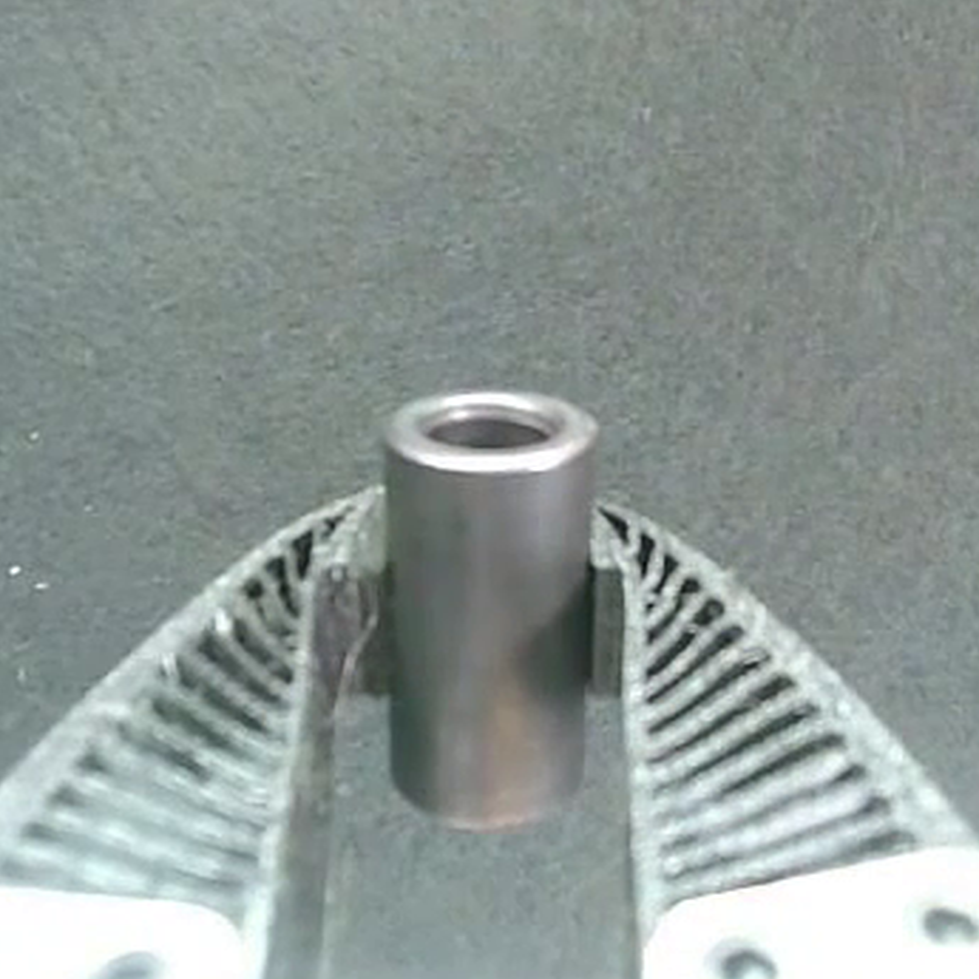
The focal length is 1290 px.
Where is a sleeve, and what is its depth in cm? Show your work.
Location: (486, 603)
Opposite edges: (483, 830), (500, 393)
Span in pixels = √((500 − 483)² + (830 − 393)²) = 437 px
Actual span ≈ 4.1 cm
Depth = focal length × actual span ÷ span in pixels = 1290 × 4.1 ÷ 437 = 12.1 cm
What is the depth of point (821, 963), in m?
0.075
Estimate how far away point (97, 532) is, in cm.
18.1
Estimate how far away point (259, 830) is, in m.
0.087
